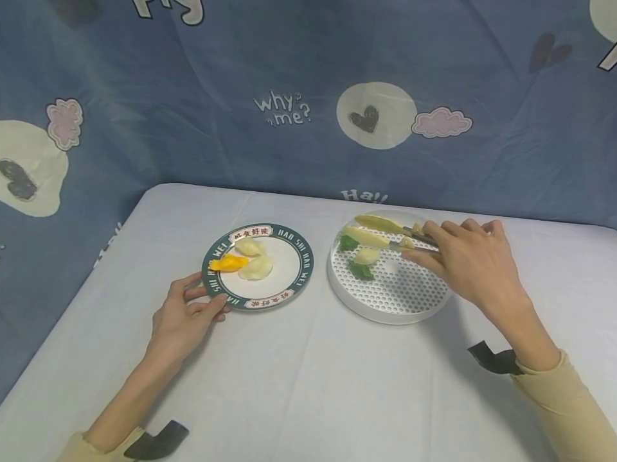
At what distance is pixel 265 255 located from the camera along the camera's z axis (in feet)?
1.814

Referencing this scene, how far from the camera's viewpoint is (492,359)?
14.80 inches

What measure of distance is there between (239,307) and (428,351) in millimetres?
300

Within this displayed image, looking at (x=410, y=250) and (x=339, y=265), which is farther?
(x=339, y=265)

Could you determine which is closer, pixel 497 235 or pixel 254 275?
pixel 497 235

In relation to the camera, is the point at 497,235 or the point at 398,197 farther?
the point at 398,197

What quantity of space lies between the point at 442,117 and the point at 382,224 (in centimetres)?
20.5

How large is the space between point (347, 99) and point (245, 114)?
17.5 cm

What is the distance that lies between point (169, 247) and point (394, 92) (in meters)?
0.462

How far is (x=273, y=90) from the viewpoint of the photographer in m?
0.483

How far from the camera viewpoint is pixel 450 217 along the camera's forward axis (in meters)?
0.658

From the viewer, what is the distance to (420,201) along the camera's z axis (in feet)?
2.053

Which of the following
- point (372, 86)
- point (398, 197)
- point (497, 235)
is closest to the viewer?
point (497, 235)

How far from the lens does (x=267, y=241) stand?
1.892 feet

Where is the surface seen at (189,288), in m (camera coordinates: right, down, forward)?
(-0.185, 0.101, 0.529)

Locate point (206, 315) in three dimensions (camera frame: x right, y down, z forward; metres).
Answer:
(-0.136, 0.128, 0.451)

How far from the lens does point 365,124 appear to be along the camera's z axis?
0.490 metres

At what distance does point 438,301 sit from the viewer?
50.1cm

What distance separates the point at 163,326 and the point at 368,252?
0.329 m

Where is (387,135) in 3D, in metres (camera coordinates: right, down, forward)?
(0.131, -0.175, 0.500)

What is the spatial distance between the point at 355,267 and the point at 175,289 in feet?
0.895

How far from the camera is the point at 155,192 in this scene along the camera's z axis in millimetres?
668

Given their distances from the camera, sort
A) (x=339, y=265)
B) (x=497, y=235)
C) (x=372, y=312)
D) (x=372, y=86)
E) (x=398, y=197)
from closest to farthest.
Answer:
(x=497, y=235) → (x=372, y=86) → (x=372, y=312) → (x=339, y=265) → (x=398, y=197)
